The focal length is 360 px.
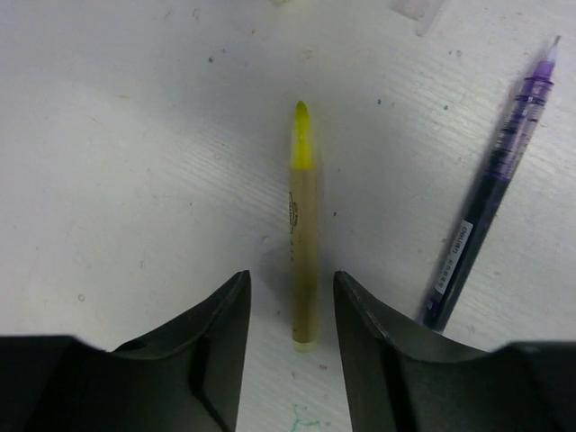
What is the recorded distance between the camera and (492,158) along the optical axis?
12.4cm

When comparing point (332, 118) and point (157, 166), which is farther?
point (157, 166)

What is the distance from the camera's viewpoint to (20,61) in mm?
164

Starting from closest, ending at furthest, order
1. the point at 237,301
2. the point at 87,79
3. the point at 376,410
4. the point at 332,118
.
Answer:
the point at 376,410 < the point at 237,301 < the point at 332,118 < the point at 87,79

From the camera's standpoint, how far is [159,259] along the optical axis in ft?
0.57

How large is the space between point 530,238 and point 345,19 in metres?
0.11

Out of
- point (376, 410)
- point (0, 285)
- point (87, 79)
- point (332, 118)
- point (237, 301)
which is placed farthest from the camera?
point (0, 285)

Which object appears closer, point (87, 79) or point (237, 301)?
point (237, 301)

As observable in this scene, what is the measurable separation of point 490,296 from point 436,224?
36 mm

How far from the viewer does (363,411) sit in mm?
84

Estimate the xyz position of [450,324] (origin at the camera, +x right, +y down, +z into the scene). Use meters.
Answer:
(0.064, 0.043, 0.146)

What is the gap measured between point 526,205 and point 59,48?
0.21 metres

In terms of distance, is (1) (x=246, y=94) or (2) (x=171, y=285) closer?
(1) (x=246, y=94)

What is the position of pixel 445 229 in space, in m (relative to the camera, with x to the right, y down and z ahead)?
(0.059, 0.003, 0.138)

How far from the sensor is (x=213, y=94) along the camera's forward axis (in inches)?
5.76

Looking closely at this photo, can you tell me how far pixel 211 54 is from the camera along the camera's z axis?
0.469ft

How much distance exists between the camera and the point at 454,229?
0.14m

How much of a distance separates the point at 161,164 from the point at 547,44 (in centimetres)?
15.4

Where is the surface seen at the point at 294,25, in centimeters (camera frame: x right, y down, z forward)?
(0.0, -7.4, 13.3)

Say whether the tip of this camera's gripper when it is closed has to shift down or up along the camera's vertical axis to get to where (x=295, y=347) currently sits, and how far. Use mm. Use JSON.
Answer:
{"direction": "down", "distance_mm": 41}

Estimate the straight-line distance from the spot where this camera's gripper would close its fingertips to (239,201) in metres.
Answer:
0.04

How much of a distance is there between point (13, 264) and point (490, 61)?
252 mm

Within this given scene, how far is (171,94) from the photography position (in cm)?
15.1

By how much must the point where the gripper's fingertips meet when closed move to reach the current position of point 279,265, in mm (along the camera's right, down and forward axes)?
(-6, 1, 9)

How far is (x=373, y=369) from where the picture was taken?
0.235 feet

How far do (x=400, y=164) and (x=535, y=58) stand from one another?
5.6 centimetres

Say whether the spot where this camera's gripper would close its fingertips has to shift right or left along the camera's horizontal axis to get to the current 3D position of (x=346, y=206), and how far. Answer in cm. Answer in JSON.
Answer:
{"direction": "right", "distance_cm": 2.2}
